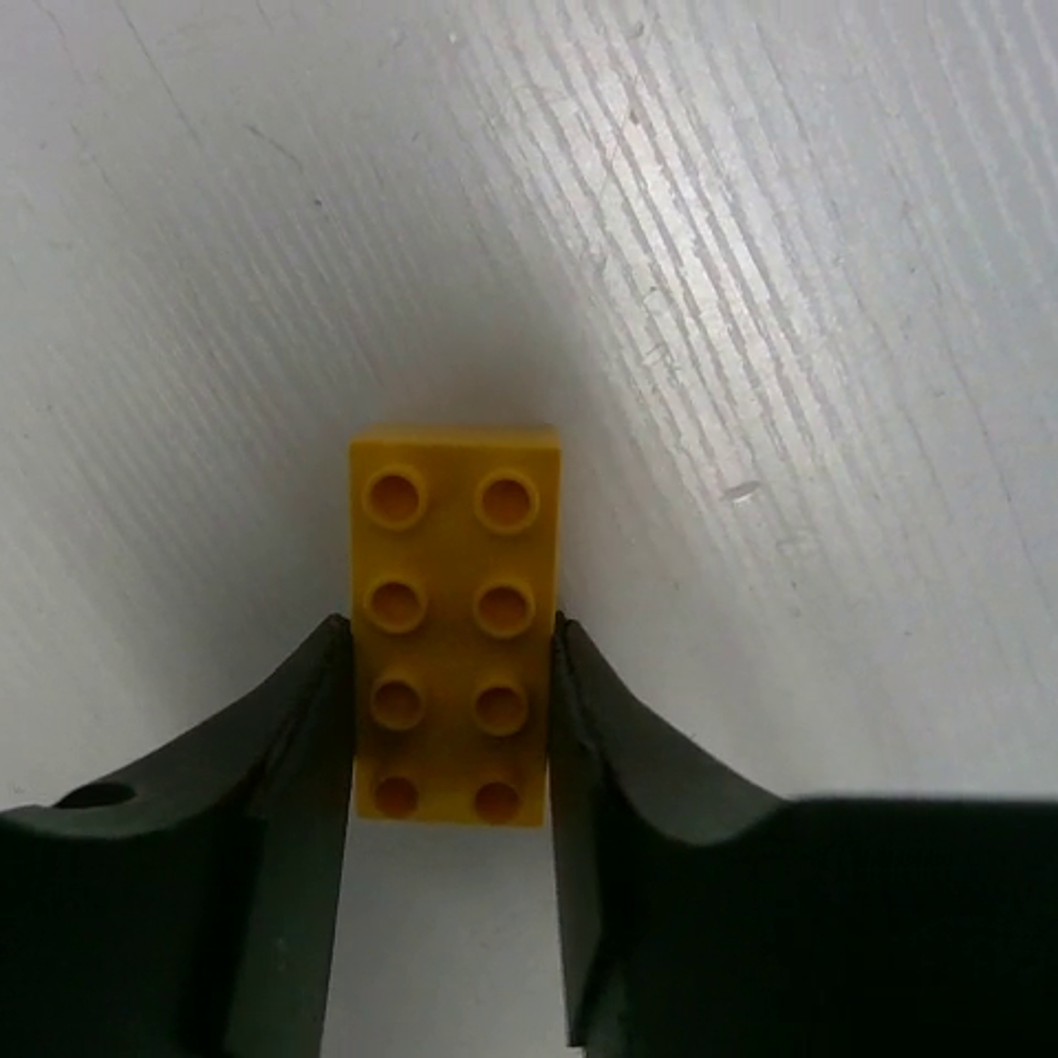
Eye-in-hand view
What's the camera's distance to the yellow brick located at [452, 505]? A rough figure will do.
about 12 centimetres
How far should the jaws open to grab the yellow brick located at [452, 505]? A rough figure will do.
about 3 centimetres
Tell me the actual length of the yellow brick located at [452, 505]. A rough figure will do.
about 6 centimetres
